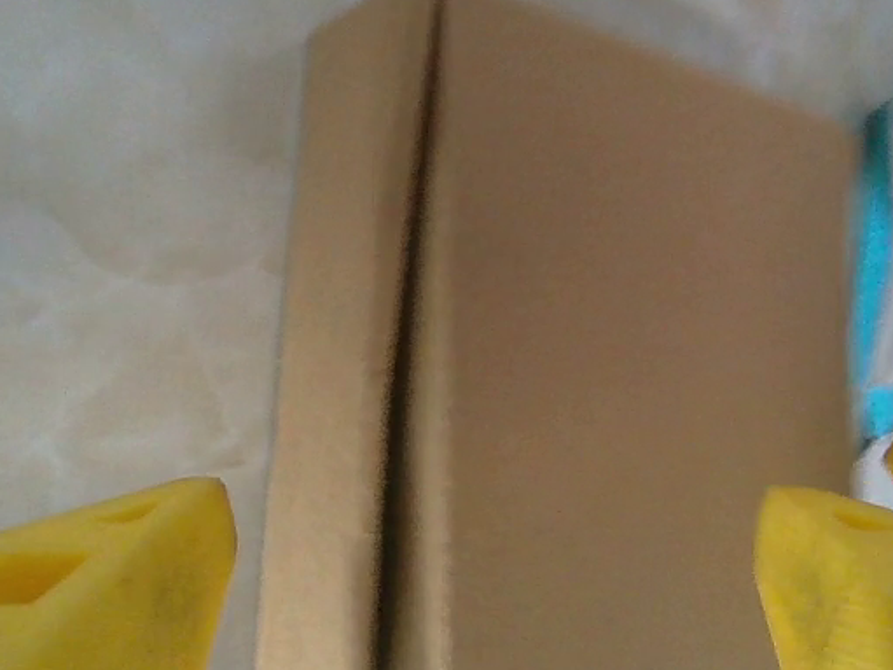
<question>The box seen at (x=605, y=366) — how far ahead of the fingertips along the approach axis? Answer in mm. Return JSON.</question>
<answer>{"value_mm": 44}</answer>
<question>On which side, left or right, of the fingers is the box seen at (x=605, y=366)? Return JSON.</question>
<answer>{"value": "right"}</answer>
